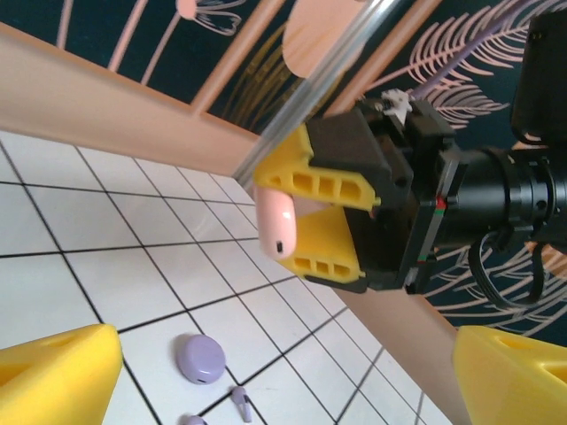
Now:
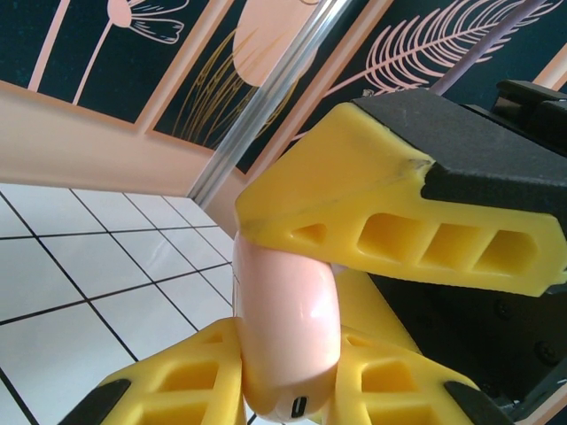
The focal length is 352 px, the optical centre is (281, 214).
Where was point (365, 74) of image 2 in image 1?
[408, 70]
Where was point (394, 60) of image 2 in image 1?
[439, 57]
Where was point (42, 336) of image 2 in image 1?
[109, 267]
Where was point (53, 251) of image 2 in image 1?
[119, 205]
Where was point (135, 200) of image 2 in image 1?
[186, 174]
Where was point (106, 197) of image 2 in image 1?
[162, 169]
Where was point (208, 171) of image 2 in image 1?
[252, 155]
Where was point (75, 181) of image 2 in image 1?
[138, 153]
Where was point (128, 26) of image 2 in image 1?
[193, 18]
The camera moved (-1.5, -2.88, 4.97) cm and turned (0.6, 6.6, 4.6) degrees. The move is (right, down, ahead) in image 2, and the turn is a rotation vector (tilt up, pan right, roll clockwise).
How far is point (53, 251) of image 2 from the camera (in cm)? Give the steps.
In image 1: (119, 205)
Lens distortion: small
Corrected for the turn = (119, 205) rotated by (-0.6, -6.6, -4.6) degrees = (67, 224)
Shift in y = 224 - 251 = -27 px
Pixels from centre = 224 - 214 = 10 px
Depth = (focal length * move down - pixels from centre * move ahead) / shift = (352 * (-2.88) - 10 * 4.97) / (-27) = (-1013.76 - 49.7) / (-27) = -1063.46 / (-27) = 39.4 cm
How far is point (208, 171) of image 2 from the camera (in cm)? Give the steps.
In image 1: (252, 155)
Lens distortion: small
Corrected for the turn = (252, 155) rotated by (-0.6, -6.6, -4.6) degrees = (206, 162)
Shift in y = 162 - 171 = -9 px, too small to triangulate
Depth by eye ~ 81.9 cm
